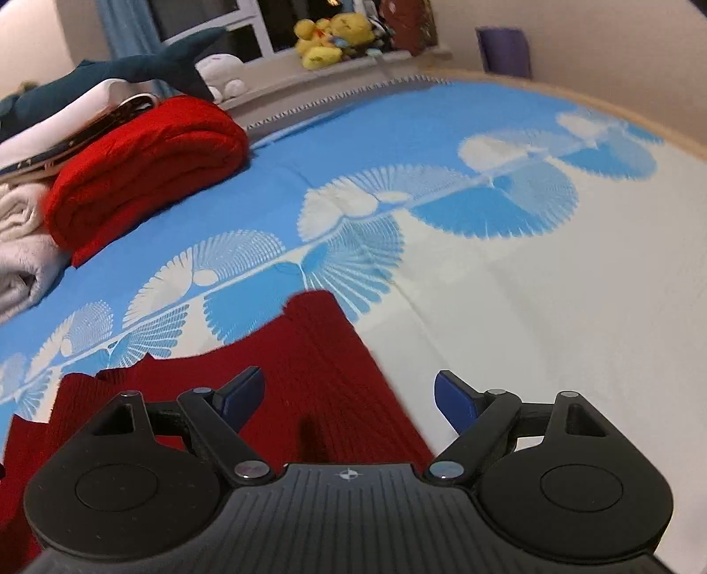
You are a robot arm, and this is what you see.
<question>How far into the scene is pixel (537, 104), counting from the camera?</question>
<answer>approximately 0.688 m</answer>
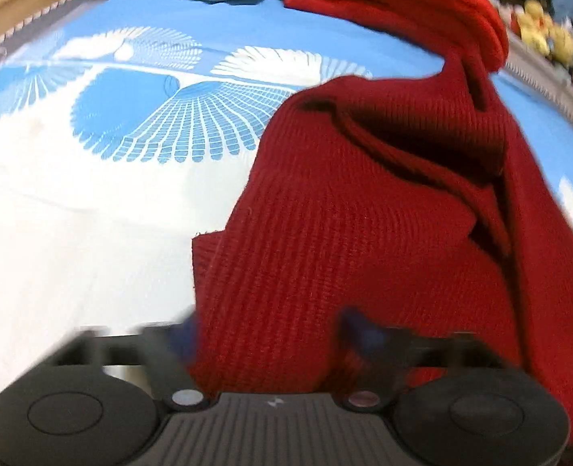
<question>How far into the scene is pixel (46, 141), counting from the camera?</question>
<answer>approximately 0.239 m</answer>
